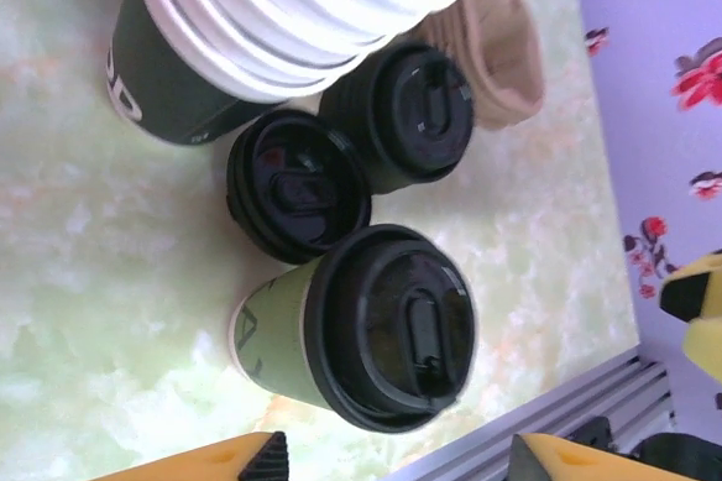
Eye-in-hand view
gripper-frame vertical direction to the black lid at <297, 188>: down
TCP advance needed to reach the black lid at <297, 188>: 20.8 cm
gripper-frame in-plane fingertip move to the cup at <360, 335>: left 1.4 cm, down 3.4 cm
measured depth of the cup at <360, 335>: 17.8 cm
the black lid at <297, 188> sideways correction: left 6.2 cm
